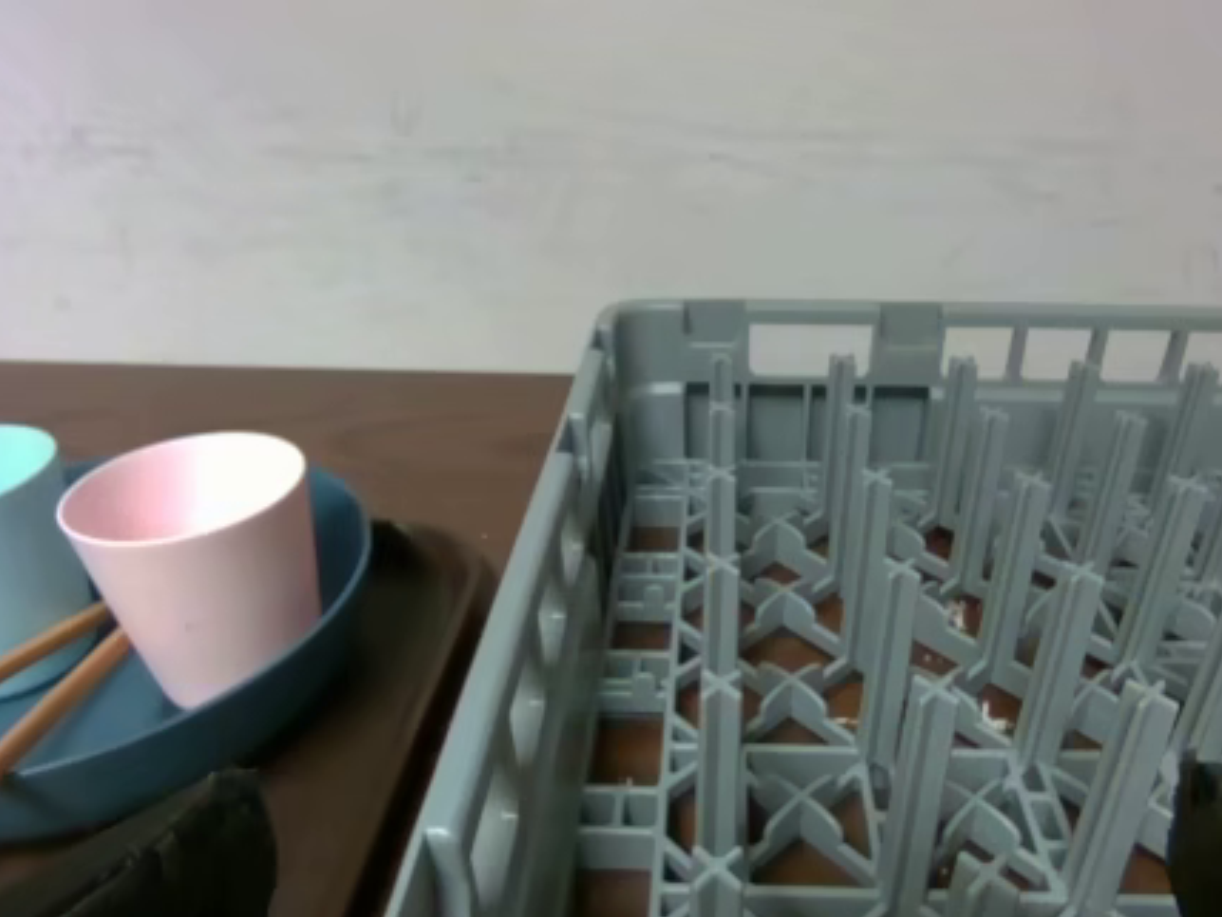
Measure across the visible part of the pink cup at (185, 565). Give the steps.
True size ≈ 6.9 cm
Edge pixels: (113, 608), (306, 494)
Apparent size = √((306 − 113)² + (608 − 494)²) = 224 px
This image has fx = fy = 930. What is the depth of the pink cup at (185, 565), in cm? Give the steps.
Distance = focal length × true size ÷ apparent size = 930 × 6.9 ÷ 224 = 28.6 cm
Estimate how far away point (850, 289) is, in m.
0.573
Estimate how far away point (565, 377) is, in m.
0.608
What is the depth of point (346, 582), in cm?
34.9
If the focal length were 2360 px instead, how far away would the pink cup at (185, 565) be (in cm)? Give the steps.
Distance = focal length × true size ÷ apparent size = 2360 × 6.9 ÷ 224 = 72.7 cm
